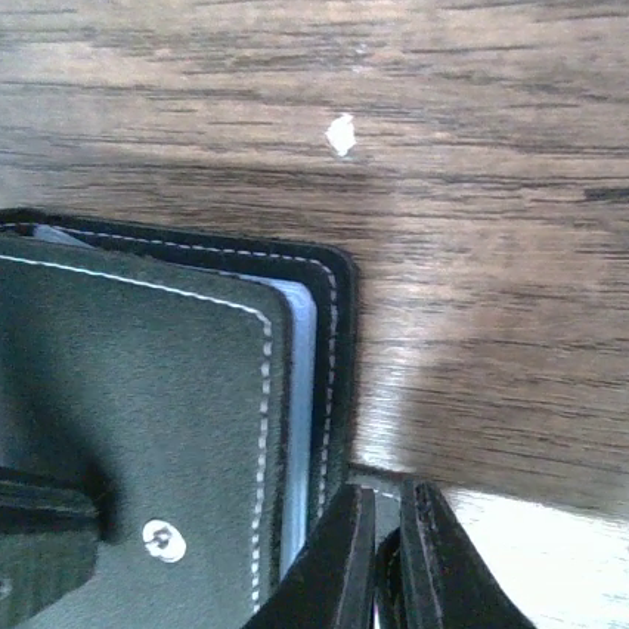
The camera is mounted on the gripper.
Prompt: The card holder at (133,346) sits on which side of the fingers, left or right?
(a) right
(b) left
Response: (b)

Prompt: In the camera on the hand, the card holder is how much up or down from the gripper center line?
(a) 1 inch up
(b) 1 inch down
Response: (a)

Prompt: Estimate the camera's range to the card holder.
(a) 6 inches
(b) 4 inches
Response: (b)

